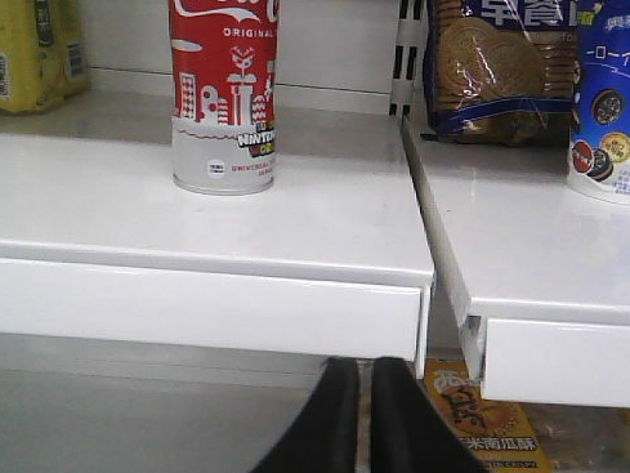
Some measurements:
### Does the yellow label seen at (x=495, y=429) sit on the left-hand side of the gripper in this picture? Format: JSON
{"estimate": false}

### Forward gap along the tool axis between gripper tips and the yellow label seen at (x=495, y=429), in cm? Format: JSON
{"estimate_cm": 30.2}

